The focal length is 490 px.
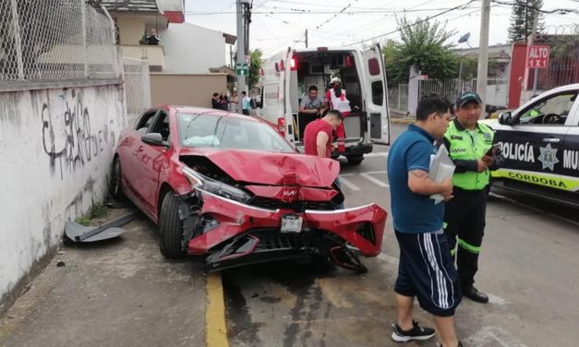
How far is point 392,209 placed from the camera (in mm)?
3254

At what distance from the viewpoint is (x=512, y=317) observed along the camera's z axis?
3891 mm

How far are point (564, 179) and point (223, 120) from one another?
431cm

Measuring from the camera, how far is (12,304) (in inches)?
148

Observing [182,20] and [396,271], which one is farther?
[182,20]

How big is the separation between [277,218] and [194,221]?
0.74m

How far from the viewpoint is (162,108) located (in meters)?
6.36

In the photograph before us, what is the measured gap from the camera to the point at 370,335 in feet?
11.7

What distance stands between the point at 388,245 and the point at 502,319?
1.90 metres

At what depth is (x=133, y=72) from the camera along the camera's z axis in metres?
12.1

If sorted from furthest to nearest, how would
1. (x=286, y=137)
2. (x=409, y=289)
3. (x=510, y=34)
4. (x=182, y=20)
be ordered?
(x=510, y=34) > (x=182, y=20) > (x=286, y=137) > (x=409, y=289)

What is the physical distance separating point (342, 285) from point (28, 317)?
2.55 meters

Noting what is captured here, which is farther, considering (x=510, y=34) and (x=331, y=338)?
(x=510, y=34)

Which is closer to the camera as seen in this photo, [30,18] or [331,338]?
[331,338]

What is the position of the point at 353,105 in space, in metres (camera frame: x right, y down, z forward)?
(1.47, -1.57, 11.31)

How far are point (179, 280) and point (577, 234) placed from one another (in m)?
4.89

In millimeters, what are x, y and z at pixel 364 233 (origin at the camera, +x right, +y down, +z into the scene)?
(681, 542, 4465)

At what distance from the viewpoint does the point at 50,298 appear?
3.92m

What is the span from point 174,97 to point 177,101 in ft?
0.74

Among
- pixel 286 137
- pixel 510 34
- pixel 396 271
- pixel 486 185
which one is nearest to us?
pixel 486 185

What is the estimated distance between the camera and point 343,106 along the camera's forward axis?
10359 mm

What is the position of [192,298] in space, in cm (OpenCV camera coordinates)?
(-79, 102, 399)

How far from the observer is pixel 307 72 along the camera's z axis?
1220cm
